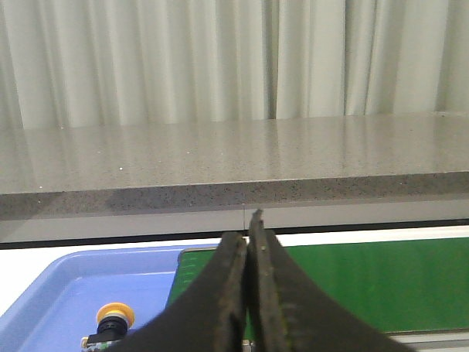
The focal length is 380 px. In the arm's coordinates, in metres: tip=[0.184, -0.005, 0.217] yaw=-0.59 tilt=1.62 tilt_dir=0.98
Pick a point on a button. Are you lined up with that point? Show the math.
Button: at (113, 311)
Where the gripper would land if lowered straight down: below the picture
Gap right in the picture ~ -0.140 m
Gap up in the picture ~ 0.236 m
Picture right, in the arm's axes = (cos(yaw), sin(yaw)) = (cos(-0.59), sin(-0.59)) = (0.831, -0.556)
Picture up, in the arm's axes = (-sin(yaw), cos(yaw)) = (0.556, 0.831)
Move = gap right * picture right + gap up * picture up = -0.140 * (0.831, -0.556) + 0.236 * (0.556, 0.831) = (0.015, 0.274) m
Goal = tip + move = (0.184, -0.005) + (0.015, 0.274) = (0.199, 0.269) m
Length of the move = sqrt(0.015**2 + 0.274**2) = 0.274 m
Lined up (within 0.02 m)? 0.274 >= 0.02, so no
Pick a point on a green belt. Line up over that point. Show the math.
Green belt: at (385, 281)
Where the gripper would land if lowered straight down: below the picture
Gap right in the picture ~ 0.131 m
Gap up in the picture ~ 0.213 m
Picture right, in the arm's axes = (cos(yaw), sin(yaw)) = (cos(-0.59), sin(-0.59)) = (0.831, -0.556)
Picture up, in the arm's axes = (-sin(yaw), cos(yaw)) = (0.556, 0.831)
Move = gap right * picture right + gap up * picture up = 0.131 * (0.831, -0.556) + 0.213 * (0.556, 0.831) = (0.227, 0.104) m
Goal = tip + move = (0.184, -0.005) + (0.227, 0.104) = (0.411, 0.099) m
Length of the move = sqrt(0.227**2 + 0.104**2) = 0.250 m
Already lined up (within 0.02 m)? 0.250 >= 0.02, so no
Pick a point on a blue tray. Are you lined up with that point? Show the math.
Blue tray: at (46, 299)
Where the gripper would land if lowered straight down: below the picture
Gap right in the picture ~ -0.241 m
Gap up in the picture ~ 0.292 m
Picture right, in the arm's axes = (cos(yaw), sin(yaw)) = (cos(-0.59), sin(-0.59)) = (0.831, -0.556)
Picture up, in the arm's axes = (-sin(yaw), cos(yaw)) = (0.556, 0.831)
Move = gap right * picture right + gap up * picture up = -0.241 * (0.831, -0.556) + 0.292 * (0.556, 0.831) = (-0.038, 0.377) m
Goal = tip + move = (0.184, -0.005) + (-0.038, 0.377) = (0.146, 0.372) m
Length of the move = sqrt((-0.038)**2 + 0.377**2) = 0.379 m
Lined up (within 0.02 m)? 0.379 >= 0.02, so no
